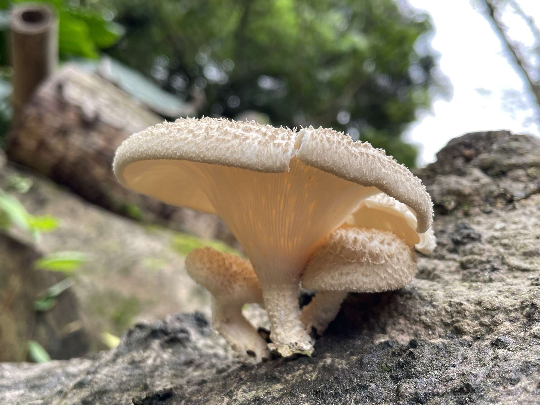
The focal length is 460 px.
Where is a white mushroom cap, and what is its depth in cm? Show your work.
Position in the image: (266, 193)
Endpoints: (117, 150), (424, 230)
Apparent span = sqrt((424 - 117)^2 + (230 - 150)^2) = 317 px
Actual span: about 7.6 cm
Distance from the camera = focal length * actual span / apparent span = 460 * 7.6 / 317 = 11.0 cm
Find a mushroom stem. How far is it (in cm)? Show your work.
Position in the image: (287, 320)
Endpoints: (276, 285), (296, 353)
Apparent span = sqrt((296 - 276)^2 + (353 - 285)^2) = 71 px
Actual span: about 1.8 cm
Distance from the camera = focal length * actual span / apparent span = 460 * 1.8 / 71 = 11.7 cm
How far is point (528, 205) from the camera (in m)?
0.144
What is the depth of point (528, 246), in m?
0.128
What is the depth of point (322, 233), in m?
0.121
